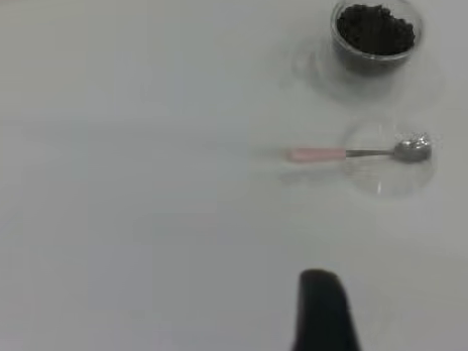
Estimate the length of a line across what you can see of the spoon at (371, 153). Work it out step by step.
True size ≈ 12.8 cm
Edges: (295, 163), (430, 146)
Size in the image = √((430 - 295)² + (163 - 146)²) = 136 px
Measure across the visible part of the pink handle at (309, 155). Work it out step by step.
True size ≈ 5.4 cm
Edges: (287, 155), (345, 155)
Size in the image = 345 - 287 = 58 px
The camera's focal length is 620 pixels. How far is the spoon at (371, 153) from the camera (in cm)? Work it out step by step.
Distance from the camera = focal length · true size / size in the image = 620 · 12.8 / 136 = 58.4 cm
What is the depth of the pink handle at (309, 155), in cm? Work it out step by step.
Distance from the camera = focal length · true size / size in the image = 620 · 5.4 / 58 = 57.7 cm
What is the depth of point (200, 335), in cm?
49.8
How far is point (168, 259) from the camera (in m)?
0.530
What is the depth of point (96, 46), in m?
0.649
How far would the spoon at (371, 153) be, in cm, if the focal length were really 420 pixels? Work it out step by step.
Distance from the camera = focal length · true size / size in the image = 420 · 12.8 / 136 = 39.5 cm
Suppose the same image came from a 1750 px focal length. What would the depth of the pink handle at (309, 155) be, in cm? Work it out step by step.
Distance from the camera = focal length · true size / size in the image = 1750 · 5.4 / 58 = 162.9 cm
